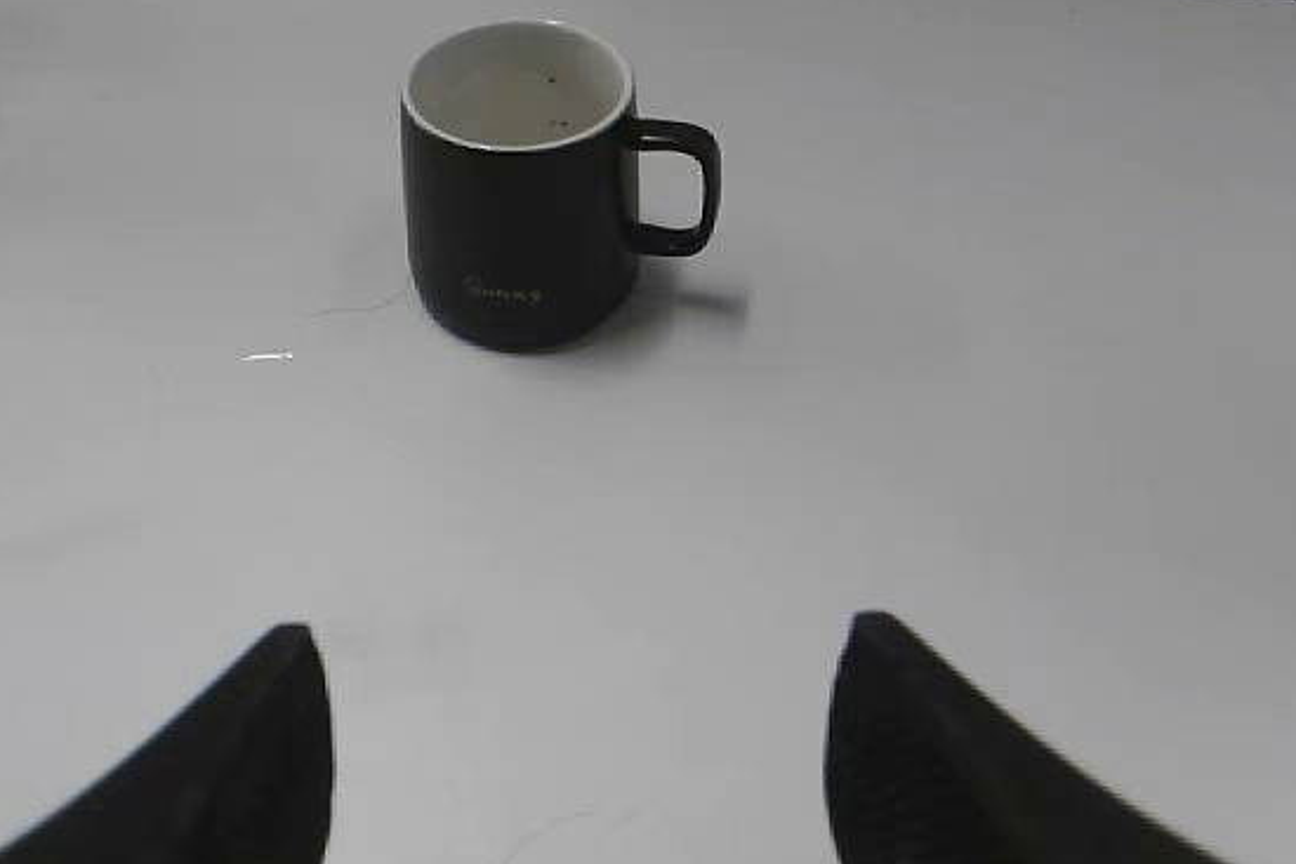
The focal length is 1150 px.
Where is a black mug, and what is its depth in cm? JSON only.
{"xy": [519, 180], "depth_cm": 37.0}
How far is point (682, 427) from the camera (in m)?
0.41
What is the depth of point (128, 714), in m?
0.34
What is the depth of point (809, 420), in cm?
41.0
